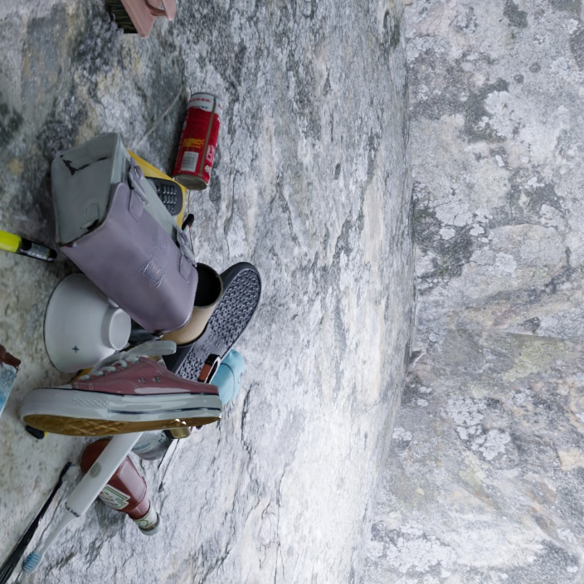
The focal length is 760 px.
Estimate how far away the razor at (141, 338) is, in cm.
98.1
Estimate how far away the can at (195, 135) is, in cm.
110.0
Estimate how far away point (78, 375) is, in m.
0.887
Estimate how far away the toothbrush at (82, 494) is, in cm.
88.1
